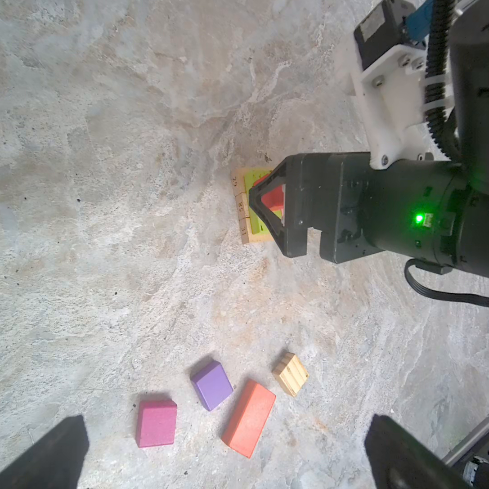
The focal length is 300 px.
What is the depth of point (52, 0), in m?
0.261
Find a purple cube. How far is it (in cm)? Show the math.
Pixel: (210, 380)
Edge pixels: (203, 368), (221, 402)
Size in the image = sqrt((221 - 203)**2 + (402 - 368)**2) = 38 px
Actual size ~ 3.4 cm
Distance from the camera = focal length * actual size / size in the image = 300 * 3.4 / 38 = 26.8 cm
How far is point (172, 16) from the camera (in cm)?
31.2
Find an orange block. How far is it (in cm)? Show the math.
Pixel: (252, 410)
Edge pixels: (233, 411), (264, 425)
Size in the image = sqrt((264 - 233)**2 + (425 - 411)**2) = 34 px
Actual size ~ 3.4 cm
Distance from the camera = focal length * actual size / size in the image = 300 * 3.4 / 34 = 30.0 cm
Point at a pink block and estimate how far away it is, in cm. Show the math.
Pixel: (156, 418)
Edge pixels: (138, 422), (175, 426)
Size in the image = sqrt((175 - 138)**2 + (426 - 422)**2) = 37 px
Actual size ~ 3.1 cm
Distance from the camera = focal length * actual size / size in the image = 300 * 3.1 / 37 = 25.1 cm
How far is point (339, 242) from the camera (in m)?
0.202
